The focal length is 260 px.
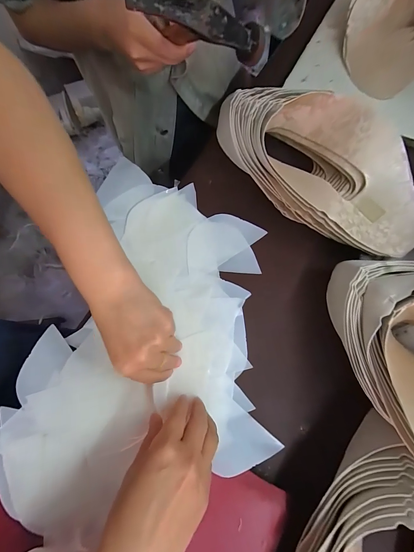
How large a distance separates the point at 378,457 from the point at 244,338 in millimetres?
173

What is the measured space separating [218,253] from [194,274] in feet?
0.15

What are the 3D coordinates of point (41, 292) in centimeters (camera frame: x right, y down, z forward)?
(-69.0, 7.0, 112.3)

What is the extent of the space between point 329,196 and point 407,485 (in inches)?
11.47

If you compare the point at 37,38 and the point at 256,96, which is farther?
the point at 37,38

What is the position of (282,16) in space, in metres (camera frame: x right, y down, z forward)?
(0.137, -0.468, 0.488)

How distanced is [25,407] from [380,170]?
0.51 metres

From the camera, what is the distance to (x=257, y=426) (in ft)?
0.95

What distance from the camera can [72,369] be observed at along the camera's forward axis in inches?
11.96

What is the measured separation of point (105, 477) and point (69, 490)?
3.7 centimetres

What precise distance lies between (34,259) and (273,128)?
1181mm

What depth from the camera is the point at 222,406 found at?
0.984ft

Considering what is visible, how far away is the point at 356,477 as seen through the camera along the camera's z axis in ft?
0.75

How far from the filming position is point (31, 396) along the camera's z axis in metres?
0.29

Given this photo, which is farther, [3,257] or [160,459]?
[3,257]

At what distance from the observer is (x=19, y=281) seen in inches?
44.14

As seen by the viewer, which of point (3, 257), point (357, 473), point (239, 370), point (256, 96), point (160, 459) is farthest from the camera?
point (3, 257)

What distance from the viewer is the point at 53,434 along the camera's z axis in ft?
0.90

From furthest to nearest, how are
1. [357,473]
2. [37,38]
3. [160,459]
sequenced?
[37,38] → [357,473] → [160,459]

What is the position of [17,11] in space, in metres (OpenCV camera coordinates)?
(-0.283, -0.397, 0.422)

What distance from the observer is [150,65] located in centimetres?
35.3

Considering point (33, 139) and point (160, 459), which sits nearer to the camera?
point (160, 459)

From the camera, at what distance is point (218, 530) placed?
0.24 meters
